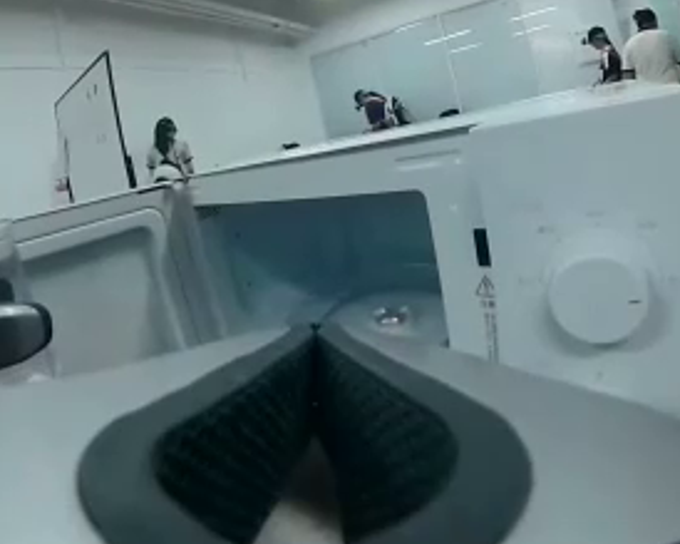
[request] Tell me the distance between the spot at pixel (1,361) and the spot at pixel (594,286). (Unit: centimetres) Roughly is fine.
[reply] 24 cm
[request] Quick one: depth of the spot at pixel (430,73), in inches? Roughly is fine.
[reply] 174 in
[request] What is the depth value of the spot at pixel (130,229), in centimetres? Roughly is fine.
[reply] 36 cm
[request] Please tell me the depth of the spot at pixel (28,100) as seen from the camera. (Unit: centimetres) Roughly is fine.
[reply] 226 cm
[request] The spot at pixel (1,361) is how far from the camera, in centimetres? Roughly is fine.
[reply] 13 cm
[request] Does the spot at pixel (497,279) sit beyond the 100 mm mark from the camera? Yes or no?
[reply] yes
